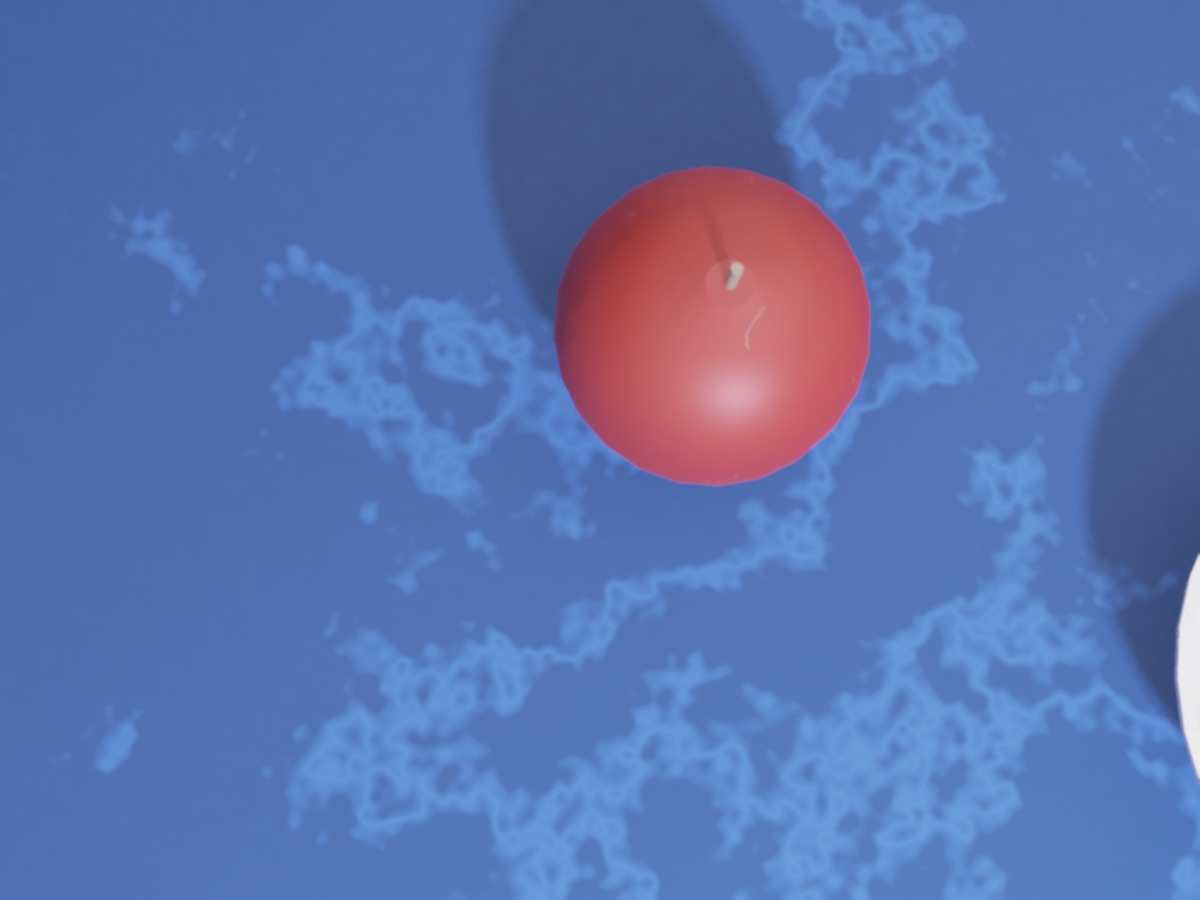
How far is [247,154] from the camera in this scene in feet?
1.157

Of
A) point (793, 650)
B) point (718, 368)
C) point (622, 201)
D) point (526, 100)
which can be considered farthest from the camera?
point (526, 100)

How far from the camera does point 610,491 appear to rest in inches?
13.40

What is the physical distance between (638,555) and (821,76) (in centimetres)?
13.9

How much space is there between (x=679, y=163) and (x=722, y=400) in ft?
0.325

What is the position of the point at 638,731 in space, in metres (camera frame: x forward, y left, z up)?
(0.330, -0.009, -0.069)

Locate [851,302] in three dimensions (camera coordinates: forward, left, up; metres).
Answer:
(0.293, -0.055, 0.032)

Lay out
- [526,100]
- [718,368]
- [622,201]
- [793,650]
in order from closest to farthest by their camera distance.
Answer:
[718,368] < [622,201] < [793,650] < [526,100]

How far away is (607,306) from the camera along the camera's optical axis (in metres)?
0.288

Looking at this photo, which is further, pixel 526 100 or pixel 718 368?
pixel 526 100

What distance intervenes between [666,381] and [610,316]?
19 millimetres

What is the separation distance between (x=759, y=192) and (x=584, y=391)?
0.058 metres

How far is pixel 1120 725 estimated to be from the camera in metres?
0.335

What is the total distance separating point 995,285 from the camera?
0.354 metres

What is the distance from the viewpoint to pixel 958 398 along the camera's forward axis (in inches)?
13.72

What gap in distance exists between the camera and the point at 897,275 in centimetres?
35.4

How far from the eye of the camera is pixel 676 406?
285 mm

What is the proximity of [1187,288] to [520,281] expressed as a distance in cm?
17.6

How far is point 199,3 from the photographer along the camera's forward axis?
1.181 feet

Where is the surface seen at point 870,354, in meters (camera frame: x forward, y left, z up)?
(0.350, -0.070, 0.025)

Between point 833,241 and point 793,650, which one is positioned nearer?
point 833,241
